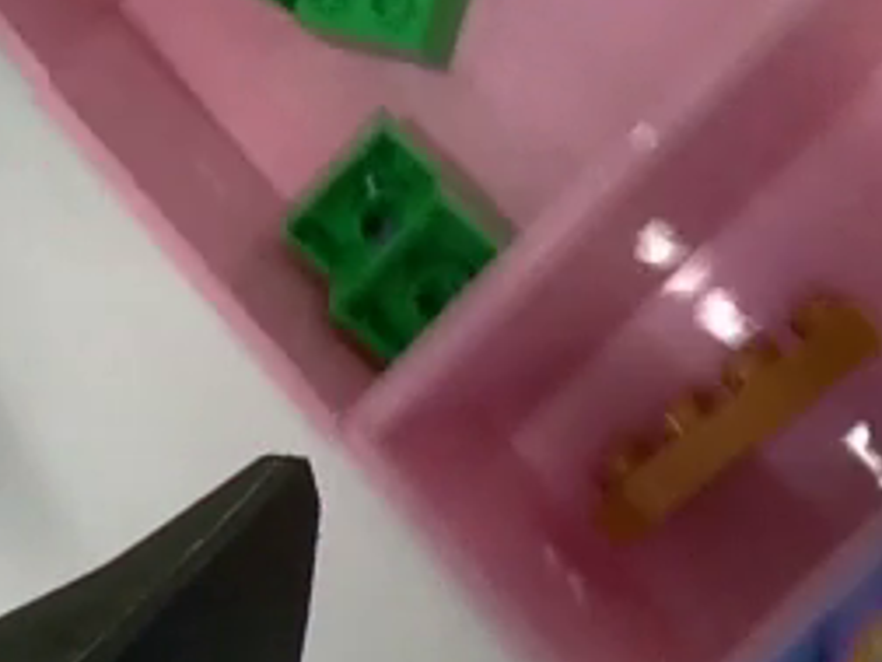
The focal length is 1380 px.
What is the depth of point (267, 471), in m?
0.14
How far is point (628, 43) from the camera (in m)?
0.30
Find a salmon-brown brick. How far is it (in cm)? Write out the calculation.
Location: (733, 408)
Opposite edges: (595, 521), (864, 308)
Size in pixels = √((864 - 595)² + (521 - 308)²) = 343 px
Actual size ≈ 6.9 cm
Depth = focal length × actual size / size in pixels = 1380 × 6.9 / 343 = 27.8 cm
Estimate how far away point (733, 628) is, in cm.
28.2
